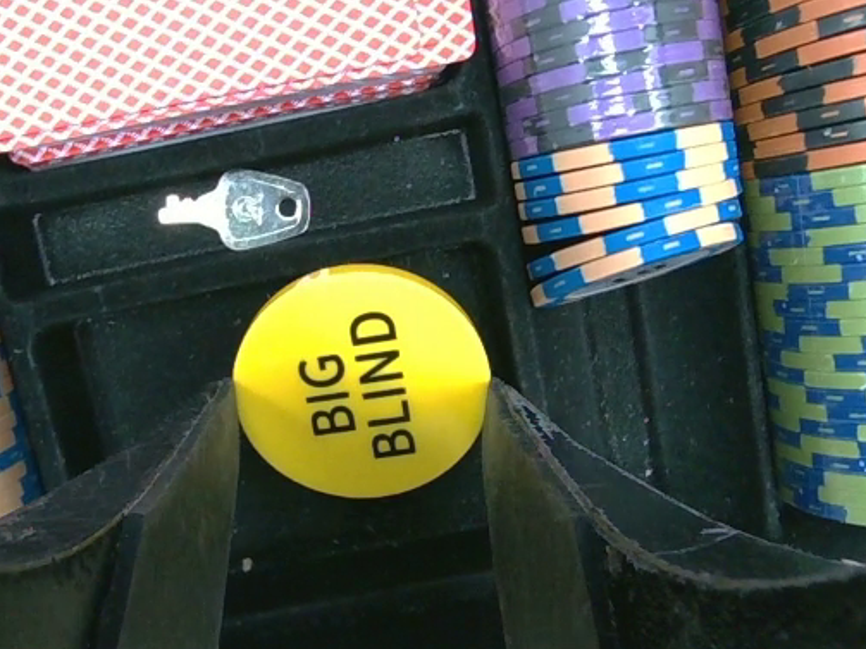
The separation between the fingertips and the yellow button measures 0.7 in.
